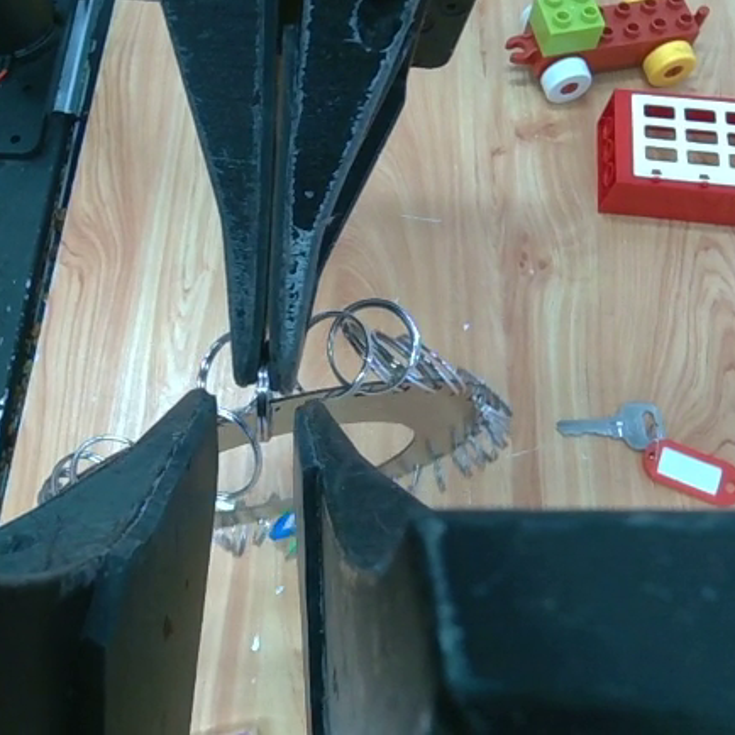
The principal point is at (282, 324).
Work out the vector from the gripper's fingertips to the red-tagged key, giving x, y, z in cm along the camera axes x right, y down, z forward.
(20.3, 5.3, 20.7)

